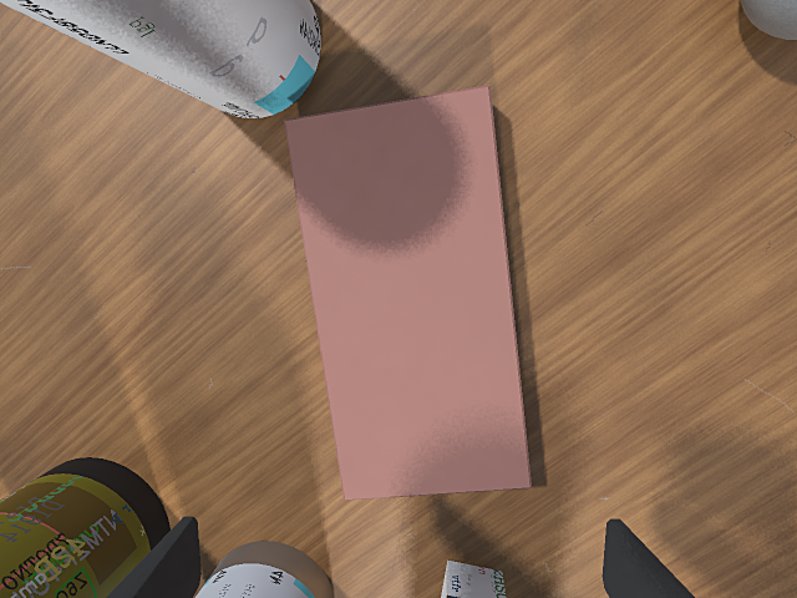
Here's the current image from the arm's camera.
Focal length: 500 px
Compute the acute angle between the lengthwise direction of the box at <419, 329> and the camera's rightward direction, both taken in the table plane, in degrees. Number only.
82
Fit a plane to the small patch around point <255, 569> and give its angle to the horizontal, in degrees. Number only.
89
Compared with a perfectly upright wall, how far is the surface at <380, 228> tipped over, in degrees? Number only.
90
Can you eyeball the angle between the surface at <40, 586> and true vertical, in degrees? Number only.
0
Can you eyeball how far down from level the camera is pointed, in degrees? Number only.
79
